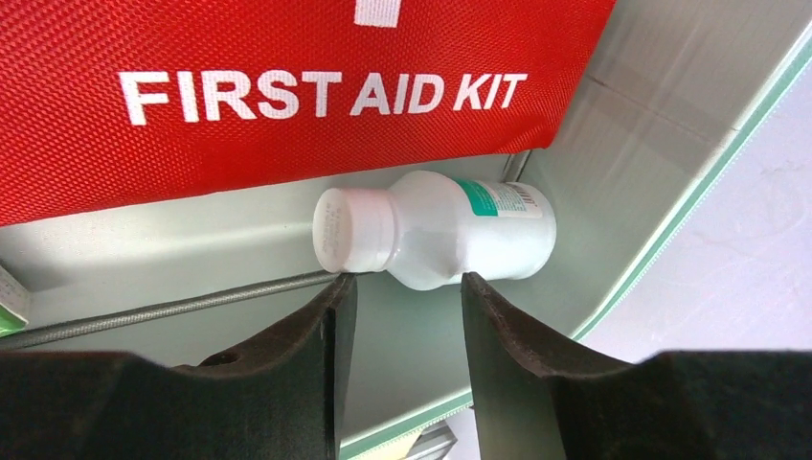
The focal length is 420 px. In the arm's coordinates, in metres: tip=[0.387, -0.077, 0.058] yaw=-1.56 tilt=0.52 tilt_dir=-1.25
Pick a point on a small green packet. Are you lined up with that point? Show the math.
Small green packet: pixel (15, 296)
Spot straight below the gripper: (407, 277)
Offset right in the image: about -0.107 m
Offset up in the image: about 0.025 m (measured parallel to the ground, though from here the point appears below the landing spot)
Image right, in the arm's axes = (cos(yaw), sin(yaw)) = (cos(-1.56), sin(-1.56)) = (0.011, -1.000)
Image up, in the arm's axes = (-sin(yaw), cos(yaw)) = (1.000, 0.011)
Move = offset right * image right + offset up * image up = -0.107 * (0.011, -1.000) + 0.025 * (1.000, 0.011) = (0.024, 0.107) m
New position = tip + move = (0.387, -0.077) + (0.024, 0.107) = (0.411, 0.030) m
Length of the move = sqrt(0.024^2 + 0.107^2) = 0.110 m
Lined up (within 0.02 m)? 0.110 >= 0.02, so no
